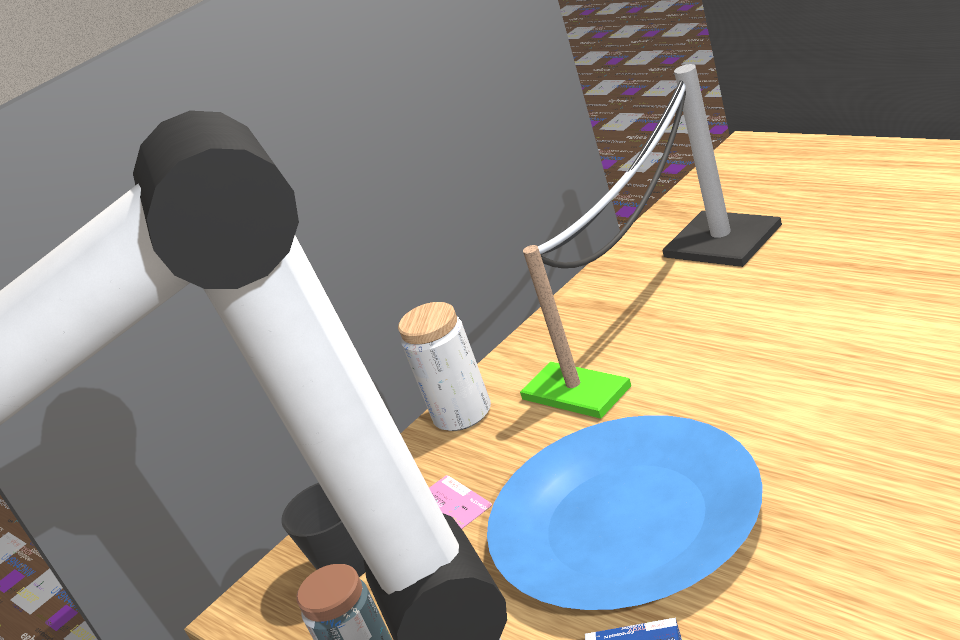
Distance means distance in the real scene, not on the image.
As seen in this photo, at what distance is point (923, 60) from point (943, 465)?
0.686 m

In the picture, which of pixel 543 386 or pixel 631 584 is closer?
pixel 631 584

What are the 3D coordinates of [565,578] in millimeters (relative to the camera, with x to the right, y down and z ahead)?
(79, 239, 1039)

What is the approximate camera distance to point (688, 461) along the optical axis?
1125mm

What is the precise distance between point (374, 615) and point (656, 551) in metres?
0.265

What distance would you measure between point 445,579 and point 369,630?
24.4 cm

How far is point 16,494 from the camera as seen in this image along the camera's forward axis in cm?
132.2

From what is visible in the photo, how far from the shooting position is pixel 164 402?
4.748 ft

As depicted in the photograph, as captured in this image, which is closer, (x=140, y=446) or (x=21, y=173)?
(x=21, y=173)

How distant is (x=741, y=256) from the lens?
1.412 meters

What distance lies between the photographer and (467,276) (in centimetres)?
181.5

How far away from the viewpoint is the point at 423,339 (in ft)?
4.057

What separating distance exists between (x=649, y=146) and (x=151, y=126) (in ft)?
1.981

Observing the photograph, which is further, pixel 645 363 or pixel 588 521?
pixel 645 363

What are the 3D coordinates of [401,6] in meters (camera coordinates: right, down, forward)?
(-0.114, -0.454, 1.632)

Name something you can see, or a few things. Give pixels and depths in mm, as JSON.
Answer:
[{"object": "plate", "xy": [624, 512], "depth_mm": 1097}, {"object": "card", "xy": [458, 501], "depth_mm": 1193}]

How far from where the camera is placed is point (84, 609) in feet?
4.623

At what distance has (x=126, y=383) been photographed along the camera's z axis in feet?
4.606
